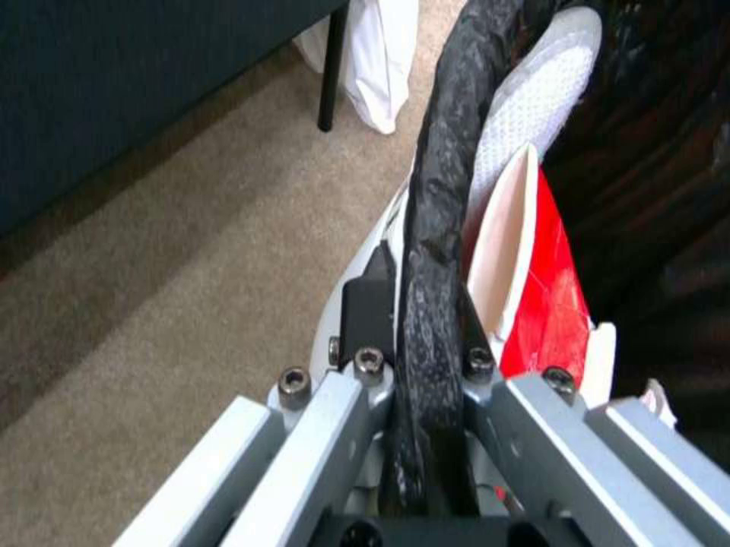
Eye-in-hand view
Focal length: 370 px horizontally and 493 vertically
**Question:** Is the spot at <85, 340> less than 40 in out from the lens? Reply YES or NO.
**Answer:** YES.

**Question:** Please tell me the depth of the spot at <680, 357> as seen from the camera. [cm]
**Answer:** 22.1 cm.

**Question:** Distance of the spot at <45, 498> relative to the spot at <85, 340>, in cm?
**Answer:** 12.1 cm.

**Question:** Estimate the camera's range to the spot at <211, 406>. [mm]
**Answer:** 415 mm.

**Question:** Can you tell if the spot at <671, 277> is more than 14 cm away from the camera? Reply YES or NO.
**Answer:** YES.

